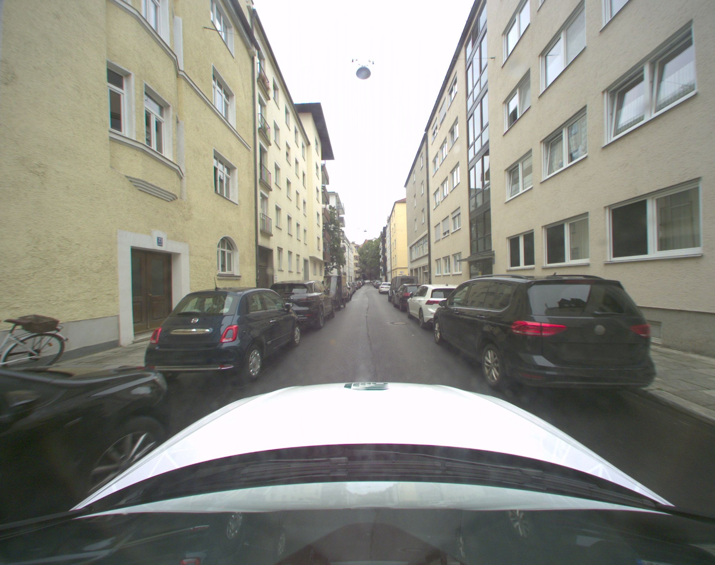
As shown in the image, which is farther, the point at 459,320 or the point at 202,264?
the point at 202,264

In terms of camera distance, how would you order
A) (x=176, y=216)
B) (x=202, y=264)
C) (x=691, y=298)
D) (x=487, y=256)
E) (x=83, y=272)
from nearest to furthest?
1. (x=691, y=298)
2. (x=83, y=272)
3. (x=176, y=216)
4. (x=202, y=264)
5. (x=487, y=256)

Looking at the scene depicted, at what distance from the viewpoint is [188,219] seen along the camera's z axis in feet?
28.6

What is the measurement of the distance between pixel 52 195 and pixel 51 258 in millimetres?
1174

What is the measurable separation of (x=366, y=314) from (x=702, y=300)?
9794 mm

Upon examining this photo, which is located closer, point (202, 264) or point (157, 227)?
point (157, 227)

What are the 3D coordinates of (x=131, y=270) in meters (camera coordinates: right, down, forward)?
(-5.66, -0.25, 6.56)

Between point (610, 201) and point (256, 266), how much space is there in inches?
545

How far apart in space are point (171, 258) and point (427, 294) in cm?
817

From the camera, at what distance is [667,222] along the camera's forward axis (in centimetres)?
556

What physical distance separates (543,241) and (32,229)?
487 inches

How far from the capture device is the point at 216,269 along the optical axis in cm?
1029

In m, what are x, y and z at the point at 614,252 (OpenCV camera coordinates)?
(5.97, -0.66, 6.34)

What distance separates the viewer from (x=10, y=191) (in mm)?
4376

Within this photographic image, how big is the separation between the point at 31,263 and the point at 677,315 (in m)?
11.6

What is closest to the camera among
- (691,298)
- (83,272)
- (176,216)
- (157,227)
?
(691,298)

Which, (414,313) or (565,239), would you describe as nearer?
(565,239)

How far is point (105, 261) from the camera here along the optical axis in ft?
19.3

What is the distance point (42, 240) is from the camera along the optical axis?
4.77 m

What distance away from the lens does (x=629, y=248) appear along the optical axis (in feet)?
19.7

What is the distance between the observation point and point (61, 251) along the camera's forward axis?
507cm

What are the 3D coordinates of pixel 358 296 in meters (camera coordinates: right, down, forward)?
(-0.47, 1.60, 28.22)

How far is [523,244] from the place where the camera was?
32.8ft
